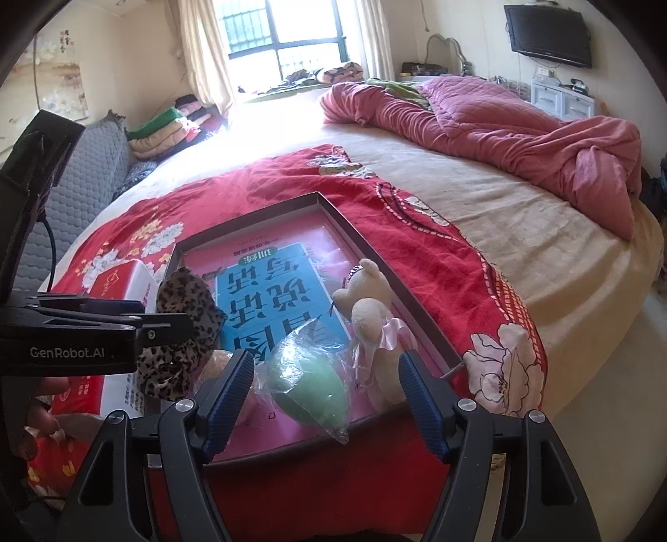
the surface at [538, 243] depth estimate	25.0cm
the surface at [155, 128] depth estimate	131.4cm
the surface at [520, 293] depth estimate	20.7cm
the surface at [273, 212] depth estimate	34.9cm
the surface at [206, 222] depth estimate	42.7cm
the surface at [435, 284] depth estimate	23.3cm
